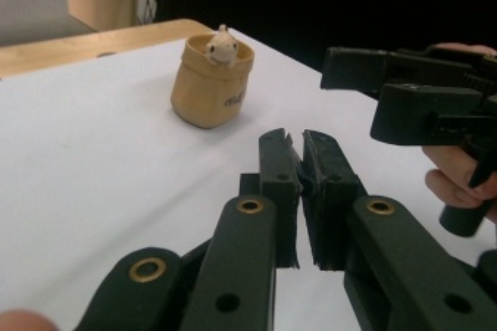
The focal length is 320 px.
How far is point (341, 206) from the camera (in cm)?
8.1
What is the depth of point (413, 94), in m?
0.133
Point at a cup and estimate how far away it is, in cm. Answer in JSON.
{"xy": [211, 81], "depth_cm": 31.4}
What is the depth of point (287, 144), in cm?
10.2
